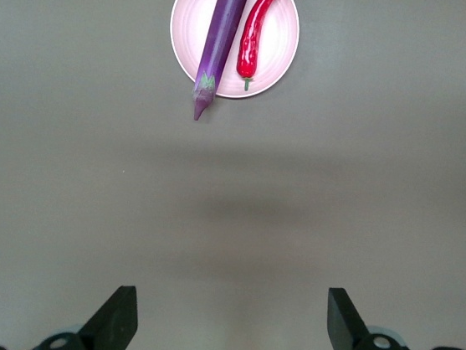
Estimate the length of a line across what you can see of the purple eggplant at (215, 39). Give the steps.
True size ≈ 3.7 cm
Edges: (207, 37), (231, 45)
Size in pixels = sqrt((231 - 207)^2 + (45 - 37)^2) = 25 px
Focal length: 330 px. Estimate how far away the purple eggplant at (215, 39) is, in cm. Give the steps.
Distance from the camera = focal length * true size / size in pixels = 330 * 3.7 / 25 = 48.8 cm
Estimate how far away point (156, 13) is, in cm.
51.3
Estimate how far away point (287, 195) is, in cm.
57.9
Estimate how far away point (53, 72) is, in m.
0.537
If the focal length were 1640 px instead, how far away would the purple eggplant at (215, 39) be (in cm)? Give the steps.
Distance from the camera = focal length * true size / size in pixels = 1640 * 3.7 / 25 = 242.7 cm
